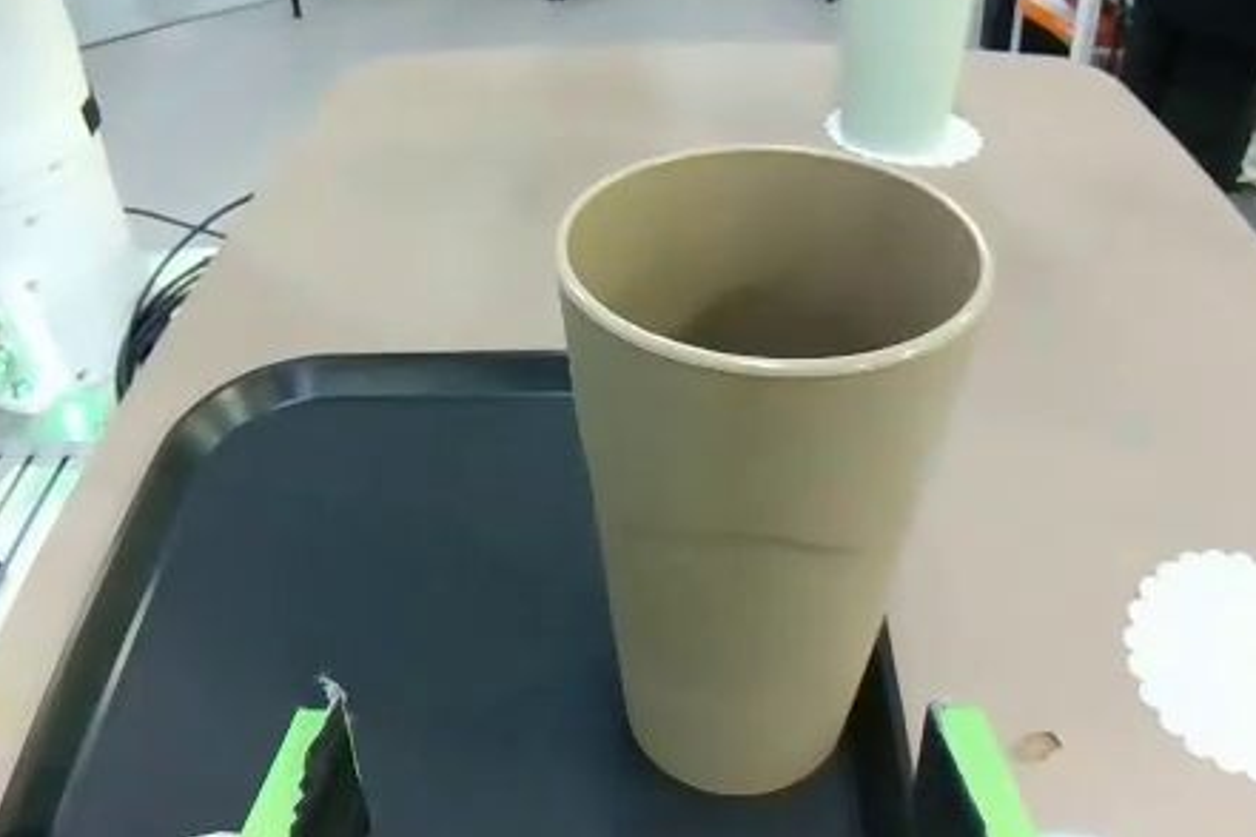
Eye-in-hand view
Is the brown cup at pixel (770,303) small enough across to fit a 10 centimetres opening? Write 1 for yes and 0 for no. 1
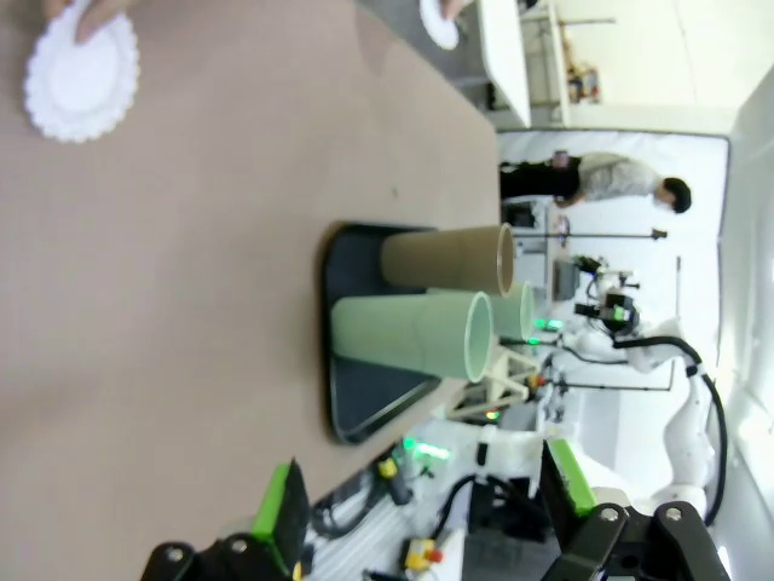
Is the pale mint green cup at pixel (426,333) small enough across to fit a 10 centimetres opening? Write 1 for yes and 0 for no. 1
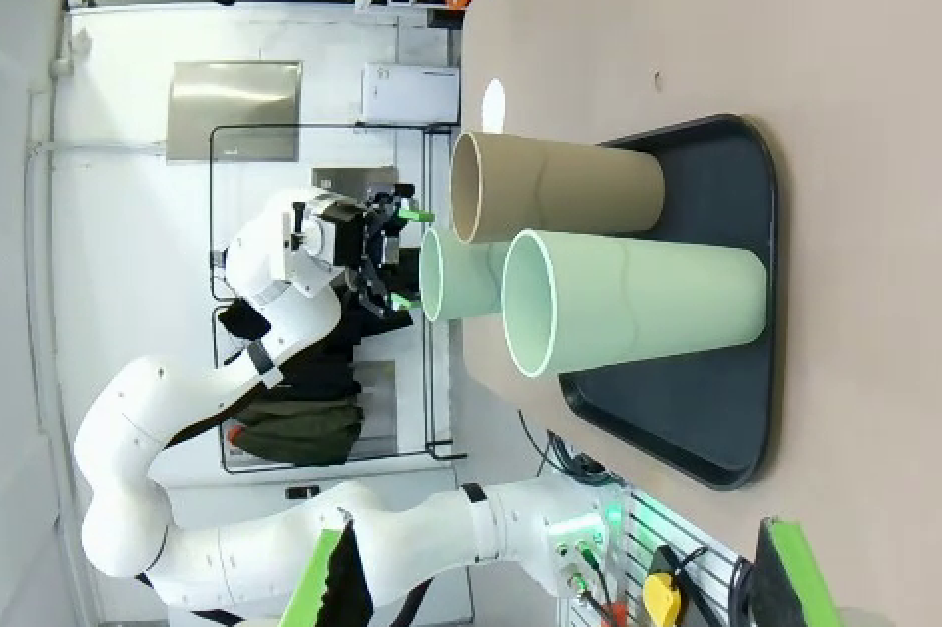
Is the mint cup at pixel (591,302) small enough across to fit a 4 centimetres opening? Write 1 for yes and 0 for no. 0
